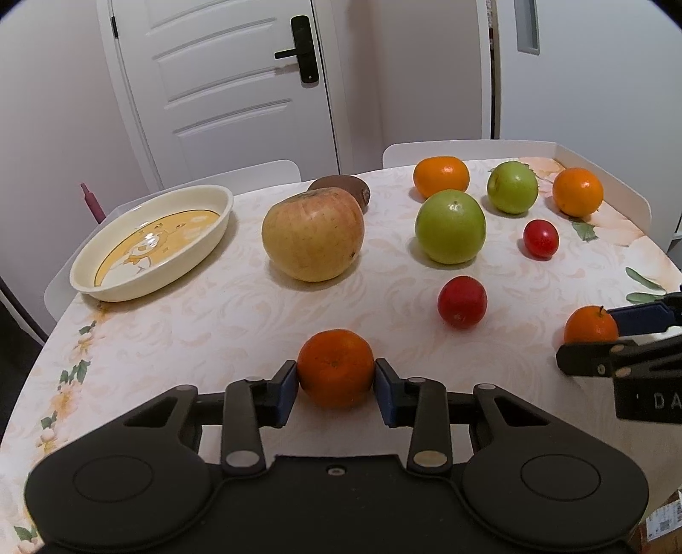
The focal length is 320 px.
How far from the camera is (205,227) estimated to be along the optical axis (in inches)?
12.87

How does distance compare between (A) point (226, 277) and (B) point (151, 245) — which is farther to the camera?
(B) point (151, 245)

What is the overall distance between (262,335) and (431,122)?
639 millimetres

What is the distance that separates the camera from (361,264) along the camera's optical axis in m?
0.245

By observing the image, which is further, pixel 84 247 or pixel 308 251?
pixel 84 247

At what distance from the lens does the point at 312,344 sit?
0.481 feet

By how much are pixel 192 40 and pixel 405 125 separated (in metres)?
0.864

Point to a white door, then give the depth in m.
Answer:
(222, 86), 0.952 m

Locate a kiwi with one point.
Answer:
(353, 187)

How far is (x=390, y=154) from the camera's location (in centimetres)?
36.4

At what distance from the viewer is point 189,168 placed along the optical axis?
115.4 centimetres

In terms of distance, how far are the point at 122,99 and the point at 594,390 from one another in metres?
1.512

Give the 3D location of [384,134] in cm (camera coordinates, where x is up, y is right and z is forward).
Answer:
(62.5, 18.7, 111.8)

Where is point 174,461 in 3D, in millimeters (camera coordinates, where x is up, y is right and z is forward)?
(-35, -34, 55)

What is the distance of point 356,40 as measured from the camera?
2.880 feet

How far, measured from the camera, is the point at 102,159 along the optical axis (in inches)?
33.16

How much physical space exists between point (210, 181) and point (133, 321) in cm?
21.3

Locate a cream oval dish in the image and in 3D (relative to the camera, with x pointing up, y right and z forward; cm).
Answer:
(151, 243), at (5.9, -21.4, 32.0)

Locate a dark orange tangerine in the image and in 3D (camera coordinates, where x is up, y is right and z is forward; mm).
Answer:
(335, 368), at (-32, 0, 136)

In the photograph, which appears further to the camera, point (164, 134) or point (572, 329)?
point (164, 134)

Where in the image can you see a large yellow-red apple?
(313, 236)

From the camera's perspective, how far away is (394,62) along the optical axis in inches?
28.96
